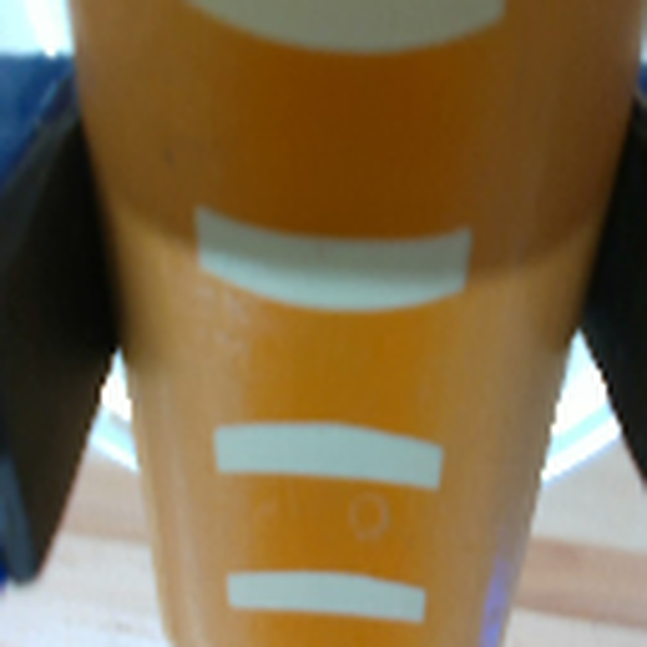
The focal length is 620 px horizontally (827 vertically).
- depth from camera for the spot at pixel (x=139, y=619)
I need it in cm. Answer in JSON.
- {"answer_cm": 26.6}
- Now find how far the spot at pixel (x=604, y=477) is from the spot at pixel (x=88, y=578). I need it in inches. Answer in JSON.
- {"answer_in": 7.9}
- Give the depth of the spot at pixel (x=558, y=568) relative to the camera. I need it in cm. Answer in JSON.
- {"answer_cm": 23.6}
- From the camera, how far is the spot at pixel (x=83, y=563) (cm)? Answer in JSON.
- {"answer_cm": 25.7}
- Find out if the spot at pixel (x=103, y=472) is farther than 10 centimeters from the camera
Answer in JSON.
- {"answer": true}
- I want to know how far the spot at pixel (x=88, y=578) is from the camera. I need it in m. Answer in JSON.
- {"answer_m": 0.260}
